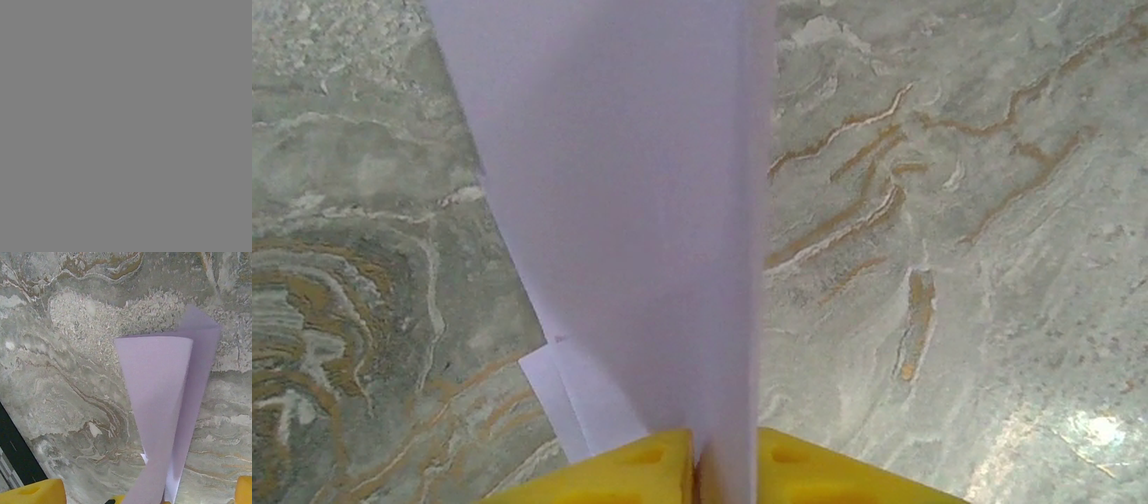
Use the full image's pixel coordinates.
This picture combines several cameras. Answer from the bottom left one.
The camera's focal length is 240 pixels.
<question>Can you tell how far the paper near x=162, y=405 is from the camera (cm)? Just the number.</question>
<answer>16.5</answer>
